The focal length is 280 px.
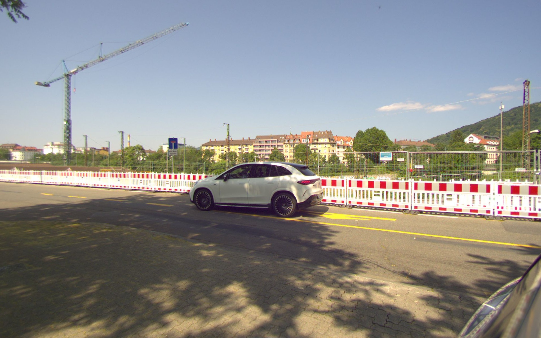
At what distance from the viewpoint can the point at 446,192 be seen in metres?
9.10

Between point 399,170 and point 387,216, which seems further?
point 399,170

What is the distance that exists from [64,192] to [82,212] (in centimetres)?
883

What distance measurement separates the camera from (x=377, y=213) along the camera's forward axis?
360 inches

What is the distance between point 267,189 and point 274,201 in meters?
0.42

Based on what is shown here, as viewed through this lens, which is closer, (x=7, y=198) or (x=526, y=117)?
(x=7, y=198)

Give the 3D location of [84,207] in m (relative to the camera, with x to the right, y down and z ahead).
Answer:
(-7.07, 1.55, 10.87)

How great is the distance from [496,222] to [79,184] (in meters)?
22.9

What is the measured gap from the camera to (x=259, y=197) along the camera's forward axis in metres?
9.01

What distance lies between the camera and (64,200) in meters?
12.7

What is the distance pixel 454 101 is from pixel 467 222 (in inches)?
1177

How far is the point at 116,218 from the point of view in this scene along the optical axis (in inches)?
340

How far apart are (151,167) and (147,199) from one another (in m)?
47.5

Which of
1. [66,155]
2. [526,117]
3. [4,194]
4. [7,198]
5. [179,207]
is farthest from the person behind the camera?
[66,155]

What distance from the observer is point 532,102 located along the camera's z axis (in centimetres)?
2801

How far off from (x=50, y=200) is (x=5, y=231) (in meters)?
7.34

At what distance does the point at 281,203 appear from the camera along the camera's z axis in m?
8.71

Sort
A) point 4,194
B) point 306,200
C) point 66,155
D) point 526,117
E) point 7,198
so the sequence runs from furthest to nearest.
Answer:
point 66,155 > point 526,117 > point 4,194 > point 7,198 > point 306,200

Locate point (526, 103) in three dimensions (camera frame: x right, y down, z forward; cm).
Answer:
(2615, -601, 2821)

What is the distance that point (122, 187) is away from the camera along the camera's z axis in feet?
56.3

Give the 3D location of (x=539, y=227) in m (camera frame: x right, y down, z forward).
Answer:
(6.87, 1.49, 7.04)

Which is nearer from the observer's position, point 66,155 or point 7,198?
point 7,198

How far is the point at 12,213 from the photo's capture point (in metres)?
9.51
